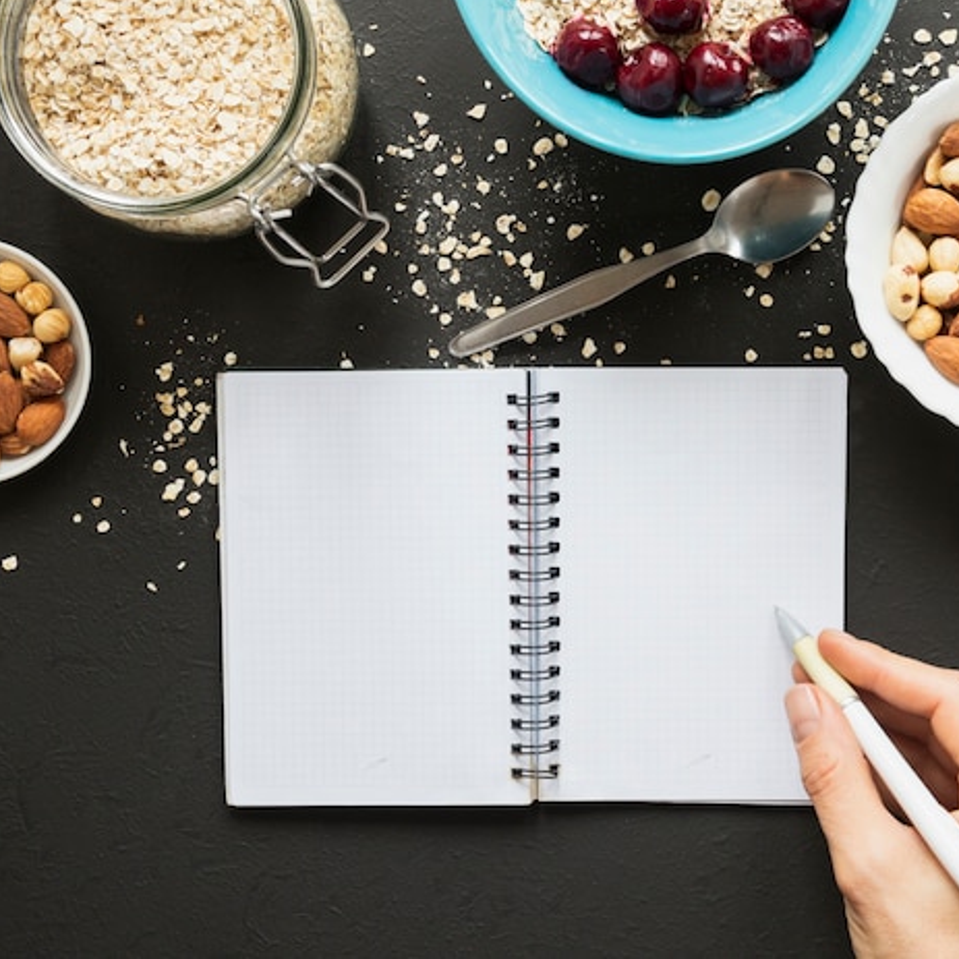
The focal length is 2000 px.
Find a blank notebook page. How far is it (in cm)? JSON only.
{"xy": [367, 587], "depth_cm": 70.8}
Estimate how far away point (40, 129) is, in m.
0.637
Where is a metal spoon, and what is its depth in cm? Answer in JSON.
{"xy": [734, 235], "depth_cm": 68.2}
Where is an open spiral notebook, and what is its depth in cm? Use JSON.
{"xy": [522, 585], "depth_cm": 70.6}
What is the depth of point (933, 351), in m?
0.662
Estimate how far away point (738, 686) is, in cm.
70.4
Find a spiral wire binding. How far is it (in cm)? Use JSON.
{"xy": [533, 585], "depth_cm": 70.4}
